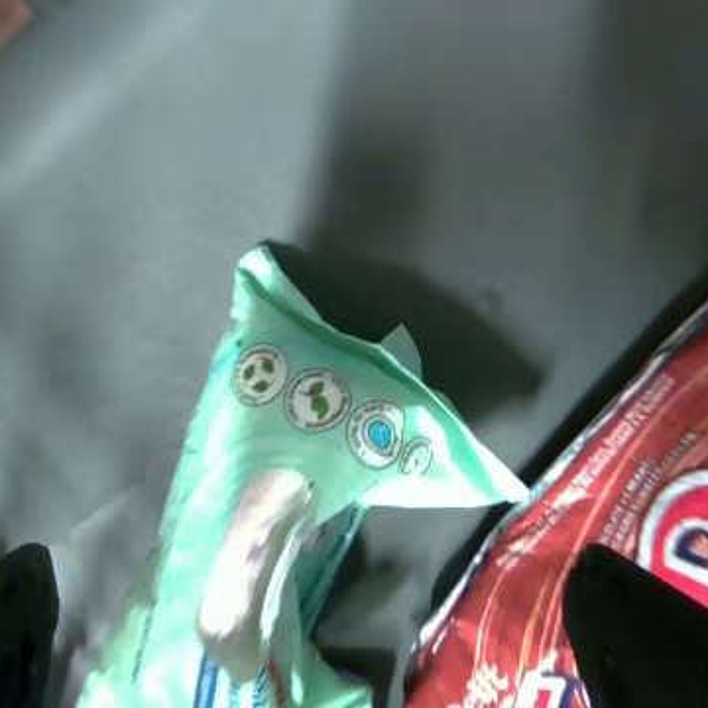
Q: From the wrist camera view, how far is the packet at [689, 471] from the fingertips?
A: My estimate: 9.5 cm.
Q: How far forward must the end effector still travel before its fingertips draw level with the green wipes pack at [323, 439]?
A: 4.0 cm.
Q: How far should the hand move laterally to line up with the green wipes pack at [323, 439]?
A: 0.4 cm right to line up with the green wipes pack at [323, 439].
